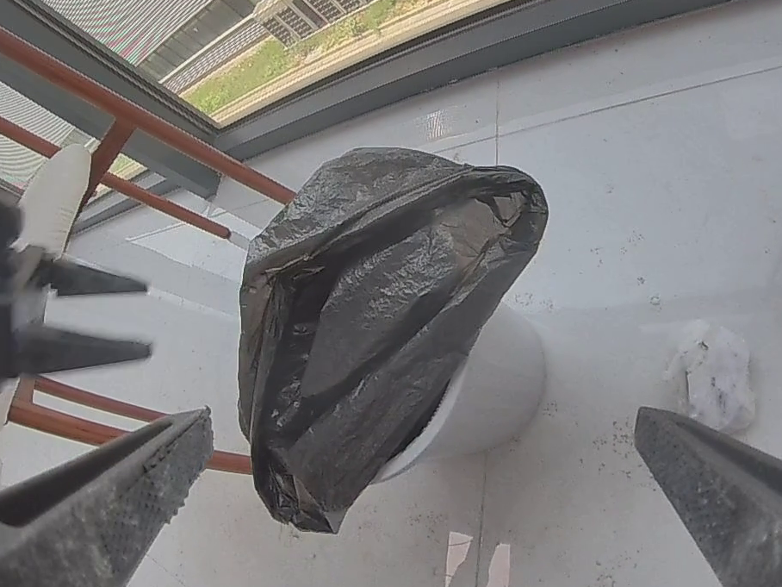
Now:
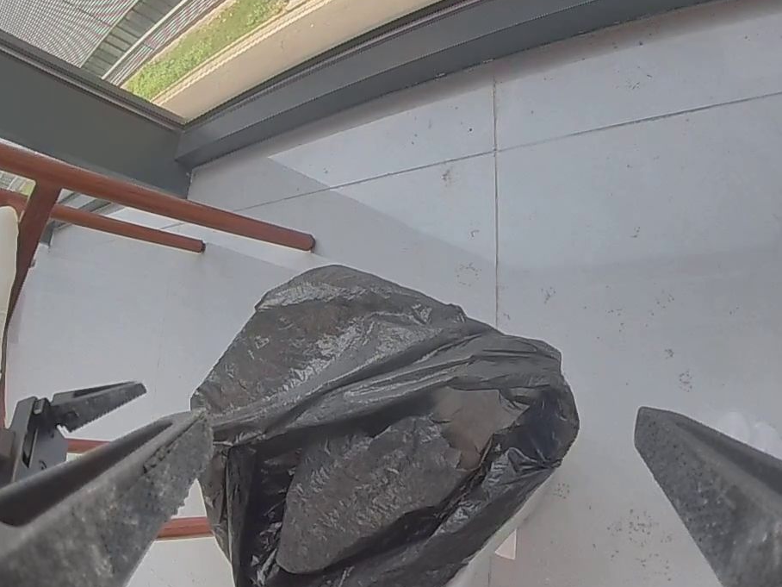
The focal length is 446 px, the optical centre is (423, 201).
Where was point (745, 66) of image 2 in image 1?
[702, 62]
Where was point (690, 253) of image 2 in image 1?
[659, 210]
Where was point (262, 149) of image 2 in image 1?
[284, 155]
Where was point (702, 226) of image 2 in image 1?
[668, 187]
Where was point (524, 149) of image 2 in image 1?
[518, 139]
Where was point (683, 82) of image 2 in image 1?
[650, 77]
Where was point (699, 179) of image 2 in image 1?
[665, 151]
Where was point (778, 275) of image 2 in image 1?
[735, 222]
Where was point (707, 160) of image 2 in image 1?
[671, 136]
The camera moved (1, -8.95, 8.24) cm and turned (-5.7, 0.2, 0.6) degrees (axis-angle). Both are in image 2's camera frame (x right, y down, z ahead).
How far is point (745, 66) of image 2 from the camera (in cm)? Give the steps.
In image 1: (702, 62)
Lens distortion: too large to triangulate
Depth ≈ 41.0 cm
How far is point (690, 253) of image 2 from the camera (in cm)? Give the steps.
In image 1: (659, 210)
Lens distortion: too large to triangulate
Depth ≈ 38.9 cm
